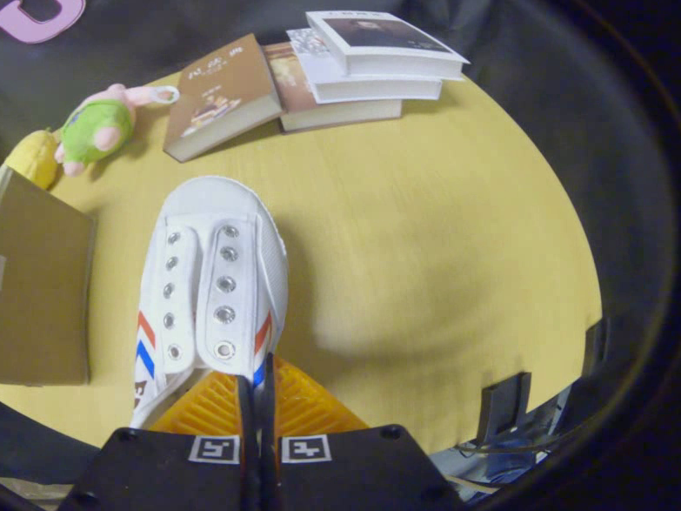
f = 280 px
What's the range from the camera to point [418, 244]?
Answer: The z-distance from the camera to point [418, 244] is 29.9 centimetres.
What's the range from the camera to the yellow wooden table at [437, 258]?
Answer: The z-distance from the camera to the yellow wooden table at [437, 258] is 29.3 centimetres.
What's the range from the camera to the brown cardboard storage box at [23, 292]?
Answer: The z-distance from the camera to the brown cardboard storage box at [23, 292] is 15.2 centimetres.
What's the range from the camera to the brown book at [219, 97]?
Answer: The z-distance from the camera to the brown book at [219, 97] is 29.4 centimetres.
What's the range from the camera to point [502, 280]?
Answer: The z-distance from the camera to point [502, 280] is 28.3 centimetres.
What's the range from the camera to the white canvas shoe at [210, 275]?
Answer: The z-distance from the camera to the white canvas shoe at [210, 275] is 12.6 centimetres.
